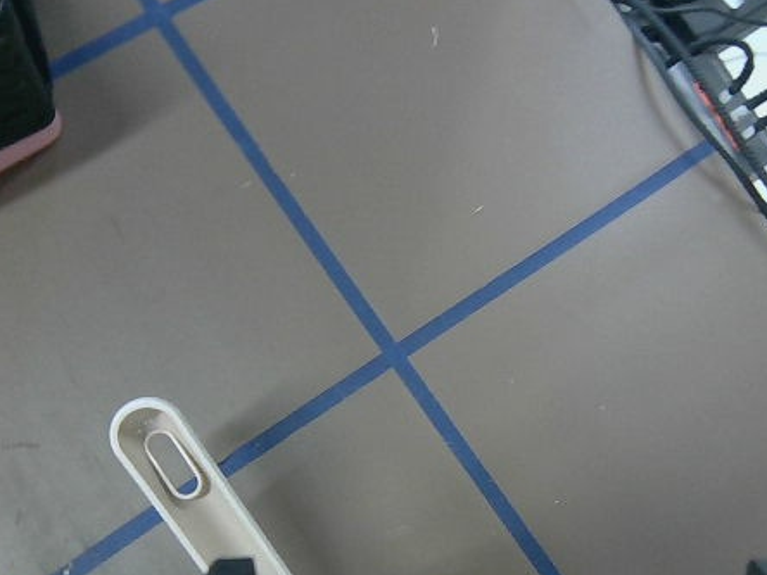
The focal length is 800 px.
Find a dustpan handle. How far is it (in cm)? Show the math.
Location: (199, 508)
Edges: (181, 542), (239, 501)
Apparent size = √((239 − 181)² + (542 − 501)²) = 71 px
Physical size ≈ 3.5 cm
Distance = focal length × physical size ÷ apparent size = 800 × 3.5 ÷ 71 = 39.4 cm
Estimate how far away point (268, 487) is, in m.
0.429
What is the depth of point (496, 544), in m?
0.438
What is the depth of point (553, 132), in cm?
49.1
